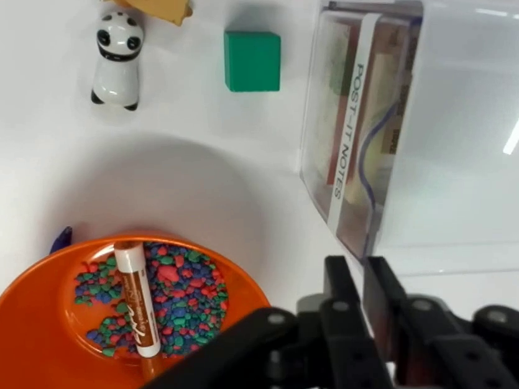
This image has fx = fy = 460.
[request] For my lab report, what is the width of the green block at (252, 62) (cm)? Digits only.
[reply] 3.3
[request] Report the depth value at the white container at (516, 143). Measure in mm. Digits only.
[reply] 193
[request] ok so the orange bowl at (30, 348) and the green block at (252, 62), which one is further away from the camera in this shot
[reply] orange bowl
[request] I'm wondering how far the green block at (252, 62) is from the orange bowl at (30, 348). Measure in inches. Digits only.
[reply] 9.3
